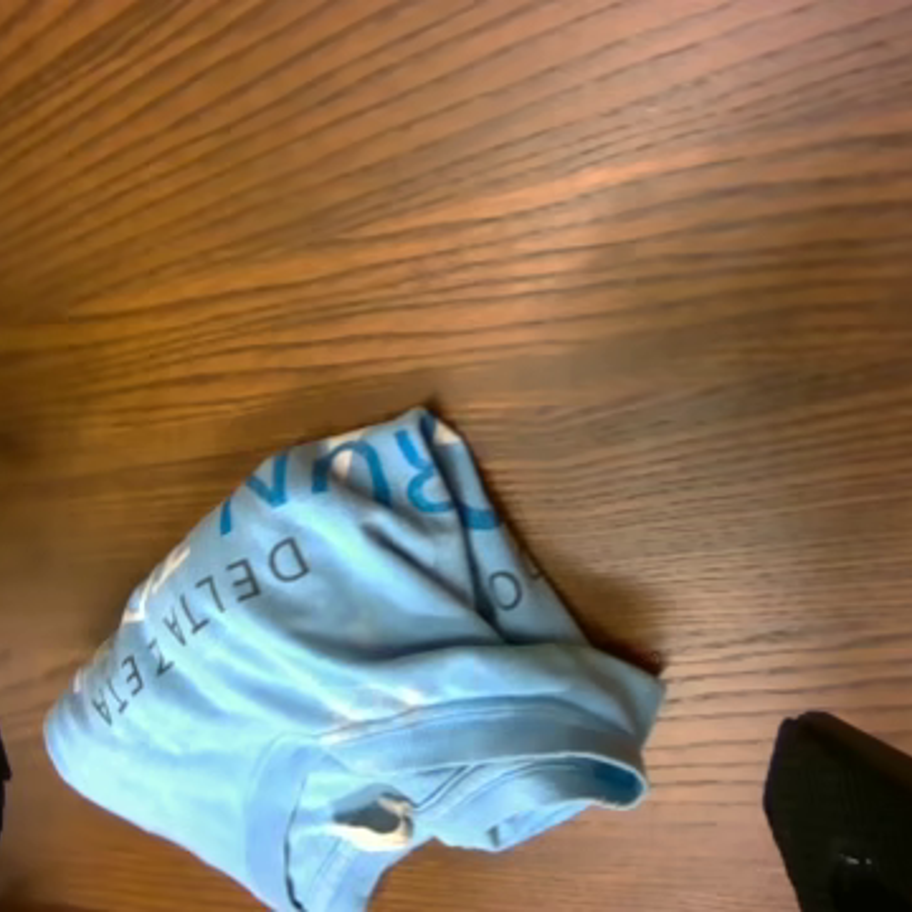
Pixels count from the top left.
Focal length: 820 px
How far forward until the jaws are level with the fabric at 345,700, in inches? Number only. 6.2
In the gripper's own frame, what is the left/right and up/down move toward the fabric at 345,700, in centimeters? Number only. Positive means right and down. -1.5, 13.1
